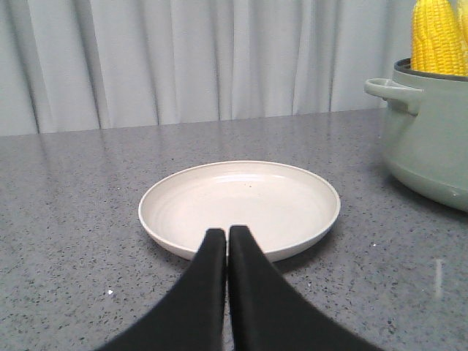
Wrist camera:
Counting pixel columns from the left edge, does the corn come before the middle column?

no

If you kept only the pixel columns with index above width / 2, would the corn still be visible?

yes

